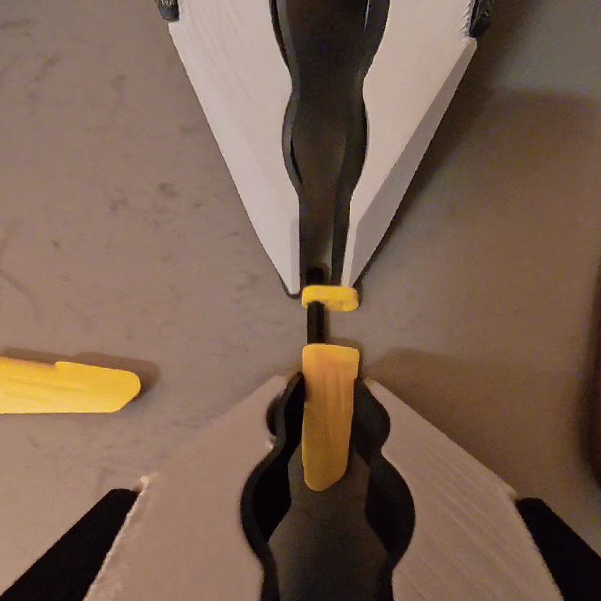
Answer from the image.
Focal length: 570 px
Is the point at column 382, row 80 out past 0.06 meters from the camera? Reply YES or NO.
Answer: YES
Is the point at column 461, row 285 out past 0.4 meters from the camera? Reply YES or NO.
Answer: NO
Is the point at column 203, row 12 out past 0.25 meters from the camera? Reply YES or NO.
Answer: NO
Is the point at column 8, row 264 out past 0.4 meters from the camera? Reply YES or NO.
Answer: NO
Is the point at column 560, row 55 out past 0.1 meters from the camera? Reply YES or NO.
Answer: YES
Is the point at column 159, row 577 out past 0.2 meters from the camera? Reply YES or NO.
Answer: NO
